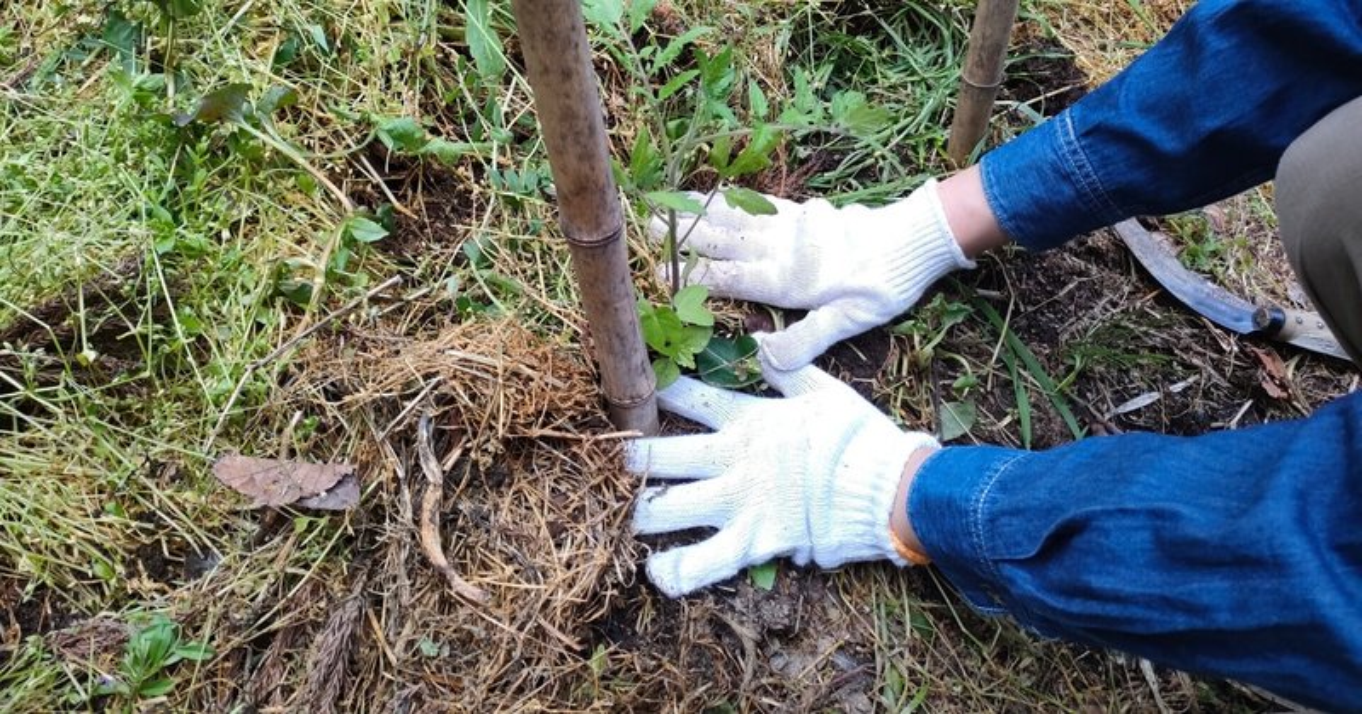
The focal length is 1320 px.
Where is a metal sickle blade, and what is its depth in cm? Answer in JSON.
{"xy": [1223, 299], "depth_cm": 97.3}
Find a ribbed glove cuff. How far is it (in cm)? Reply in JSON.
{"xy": [867, 498], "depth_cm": 83.1}
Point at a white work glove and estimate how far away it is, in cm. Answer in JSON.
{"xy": [821, 264], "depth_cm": 89.5}
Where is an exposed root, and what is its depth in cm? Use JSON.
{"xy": [433, 515], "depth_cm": 79.1}
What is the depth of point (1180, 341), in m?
0.96
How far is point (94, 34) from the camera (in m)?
0.96
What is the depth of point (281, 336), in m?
0.85
